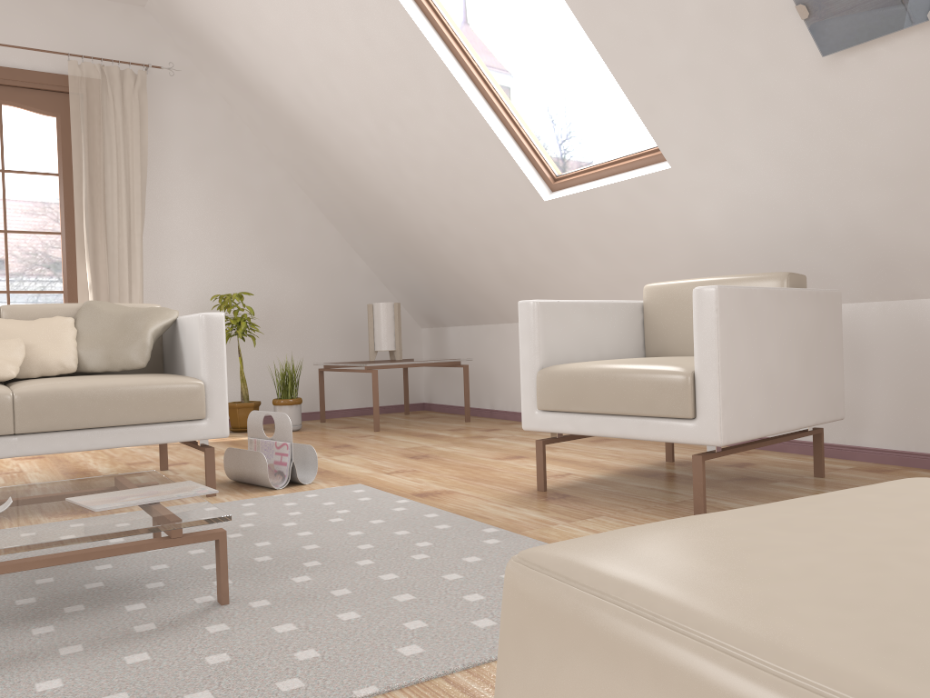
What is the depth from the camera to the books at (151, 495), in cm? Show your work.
Edge pixels: (78, 505), (209, 486)
Actual size parallel to the image plane ≈ 29.4 cm
Size in the image = √((209 - 78)² + (505 - 486)²) = 132 px
Focal length ≈ 810 px
Depth = focal length · actual size / size in the image = 810 · 29.4 / 132 = 180.4 cm
